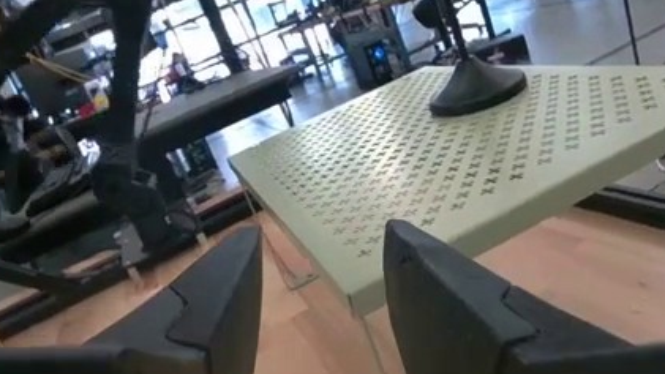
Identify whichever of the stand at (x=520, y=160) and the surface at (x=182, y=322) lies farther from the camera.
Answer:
the stand at (x=520, y=160)
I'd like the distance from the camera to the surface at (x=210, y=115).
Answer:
1042 mm
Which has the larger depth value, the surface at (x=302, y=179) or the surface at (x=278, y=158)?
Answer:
the surface at (x=278, y=158)
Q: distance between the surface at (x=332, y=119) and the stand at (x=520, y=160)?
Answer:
243 mm
